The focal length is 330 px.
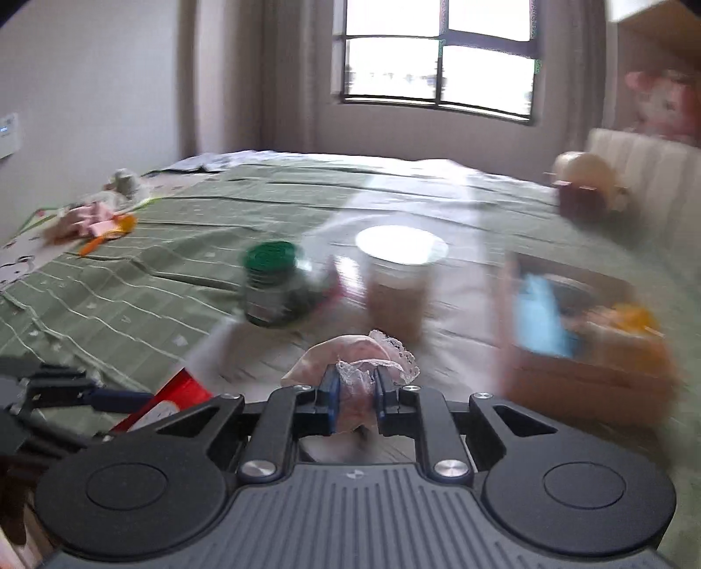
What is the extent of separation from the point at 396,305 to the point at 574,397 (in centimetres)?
18.6

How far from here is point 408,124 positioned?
1972 mm

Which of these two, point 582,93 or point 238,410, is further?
point 582,93

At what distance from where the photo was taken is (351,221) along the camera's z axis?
0.62 metres

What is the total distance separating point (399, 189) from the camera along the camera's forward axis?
85.0cm

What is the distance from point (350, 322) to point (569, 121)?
7.232 feet

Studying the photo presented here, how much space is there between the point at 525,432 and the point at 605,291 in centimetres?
40.3

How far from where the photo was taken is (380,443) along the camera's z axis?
229 millimetres

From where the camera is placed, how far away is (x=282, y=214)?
2.133 feet

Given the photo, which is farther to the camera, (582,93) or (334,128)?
(334,128)

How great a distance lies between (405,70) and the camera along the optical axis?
1.84 meters

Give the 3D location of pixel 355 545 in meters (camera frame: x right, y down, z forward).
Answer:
(0.000, 0.037, 0.039)

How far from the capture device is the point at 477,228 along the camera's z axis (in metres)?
0.62

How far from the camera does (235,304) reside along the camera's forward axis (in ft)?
1.24

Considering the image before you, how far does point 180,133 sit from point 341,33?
4.382 ft

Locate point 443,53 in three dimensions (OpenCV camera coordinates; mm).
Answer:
(593, -1636, 1697)

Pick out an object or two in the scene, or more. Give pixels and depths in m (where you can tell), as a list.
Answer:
- cream headboard (635,158)
- open pink box (565,377): 0.220 m
- pink pack (333,280): 0.346 m
- barred window (438,75)
- green bedspread (132,298): 0.374 m
- green-lidded jar (270,285): 0.318 m

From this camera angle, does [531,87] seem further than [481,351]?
Yes
